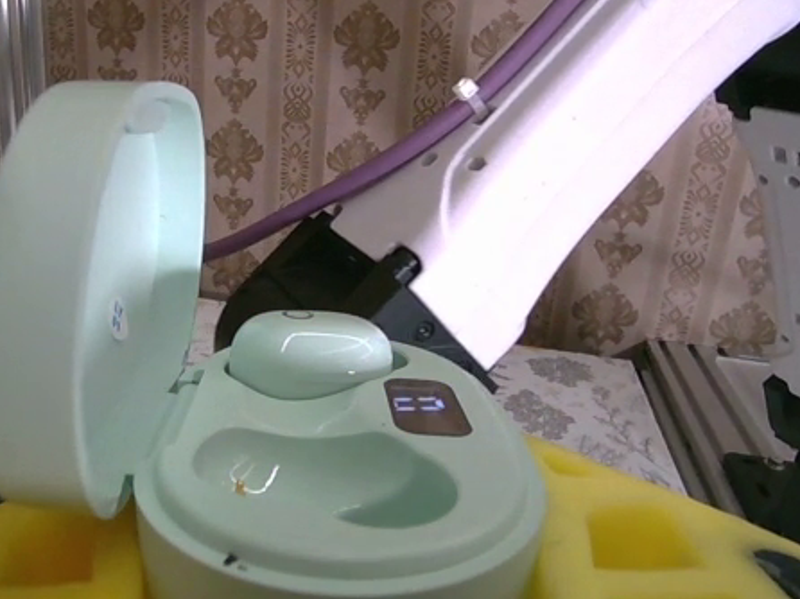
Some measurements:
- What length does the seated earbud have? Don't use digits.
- twenty-one millimetres
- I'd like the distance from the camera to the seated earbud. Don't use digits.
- eighty-three millimetres
